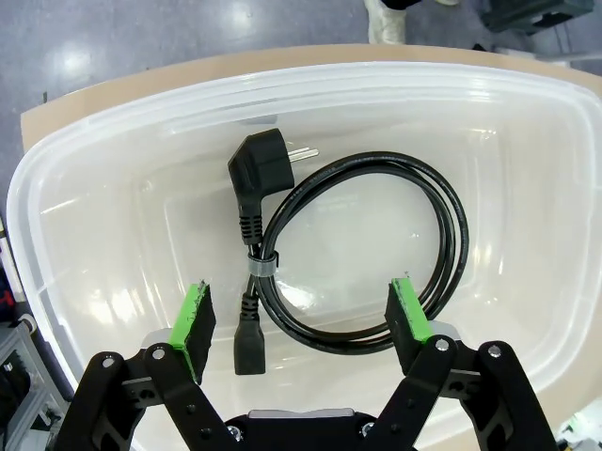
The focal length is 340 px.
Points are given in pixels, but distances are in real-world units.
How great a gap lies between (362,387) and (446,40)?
124.7 centimetres

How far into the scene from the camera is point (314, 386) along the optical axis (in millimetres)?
245

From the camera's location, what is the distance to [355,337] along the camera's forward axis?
24.9 centimetres

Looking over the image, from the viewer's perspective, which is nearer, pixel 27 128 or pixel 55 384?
pixel 27 128

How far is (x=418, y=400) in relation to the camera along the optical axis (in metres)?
0.079

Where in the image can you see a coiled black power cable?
(357, 255)

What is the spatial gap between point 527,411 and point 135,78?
0.274 metres

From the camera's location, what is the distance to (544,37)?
1079 millimetres

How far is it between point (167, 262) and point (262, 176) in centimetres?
10.0

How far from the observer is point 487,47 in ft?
3.507

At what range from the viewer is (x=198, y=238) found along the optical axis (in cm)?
22.8

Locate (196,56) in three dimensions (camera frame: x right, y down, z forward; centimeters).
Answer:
(-33.1, -55.5, 95.3)

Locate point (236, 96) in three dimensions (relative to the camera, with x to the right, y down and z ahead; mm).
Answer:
(-24, -52, 123)

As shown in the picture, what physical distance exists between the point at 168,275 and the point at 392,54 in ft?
0.758

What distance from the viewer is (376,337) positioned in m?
0.254

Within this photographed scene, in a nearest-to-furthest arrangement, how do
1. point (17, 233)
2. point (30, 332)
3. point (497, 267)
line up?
point (17, 233) < point (497, 267) < point (30, 332)

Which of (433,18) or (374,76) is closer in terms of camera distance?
(374,76)

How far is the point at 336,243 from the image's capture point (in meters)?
0.245
